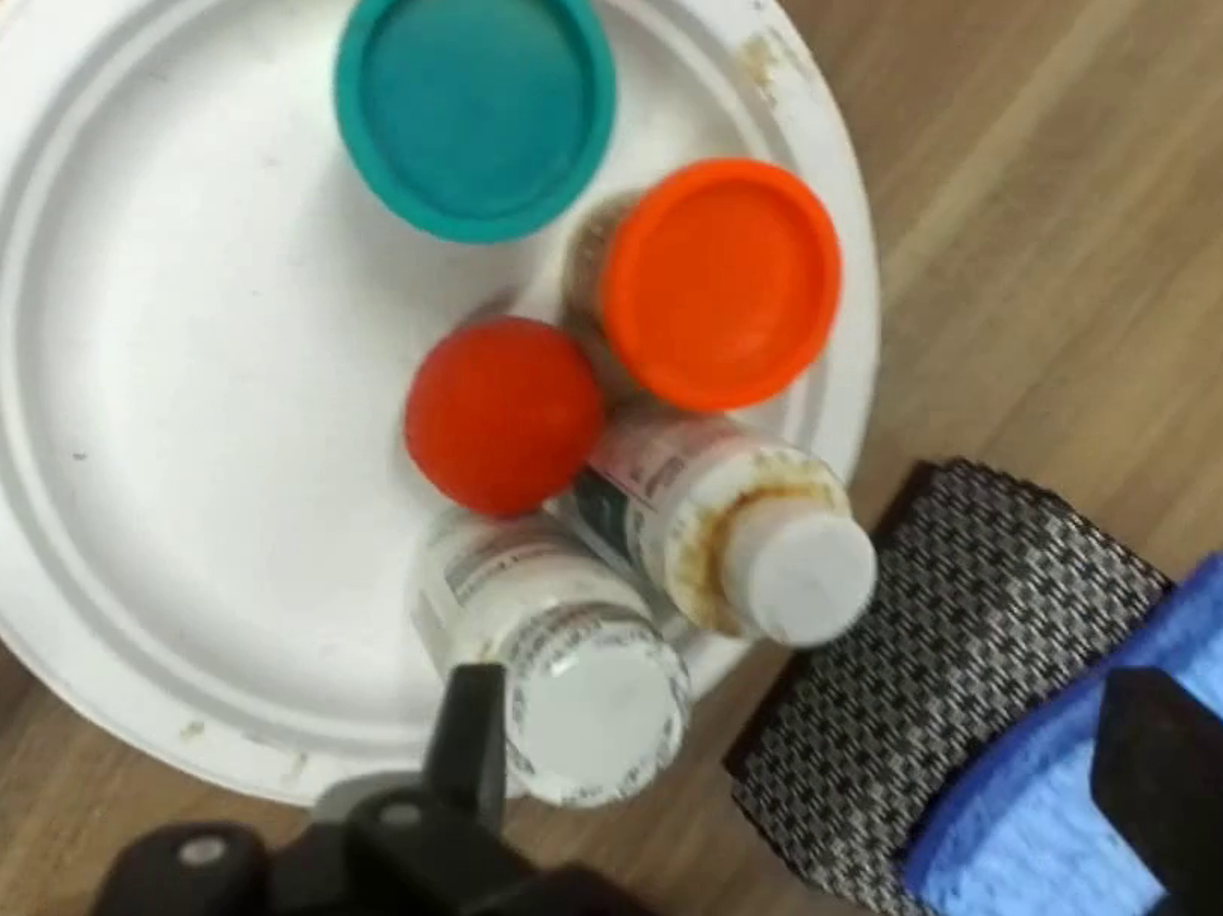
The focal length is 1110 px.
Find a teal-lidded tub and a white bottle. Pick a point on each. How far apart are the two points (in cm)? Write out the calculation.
Teal-lidded tub: at (478, 112), depth: about 19.9 cm
White bottle: at (591, 702), depth: about 21.0 cm
Gap in the image plane: about 10.9 cm
Depth gap = 21.0 - 19.9 = 1.1 cm
Distance = sqrt(gap in the image plane^2 + depth gap^2) = sqrt(10.9^2 + 1.1^2) = 11.0 cm
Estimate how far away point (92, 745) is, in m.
0.268
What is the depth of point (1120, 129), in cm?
30.5
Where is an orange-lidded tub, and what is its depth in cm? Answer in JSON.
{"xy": [721, 287], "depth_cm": 22.3}
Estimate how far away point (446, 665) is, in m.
0.238
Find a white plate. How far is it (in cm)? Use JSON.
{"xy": [198, 380], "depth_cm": 24.8}
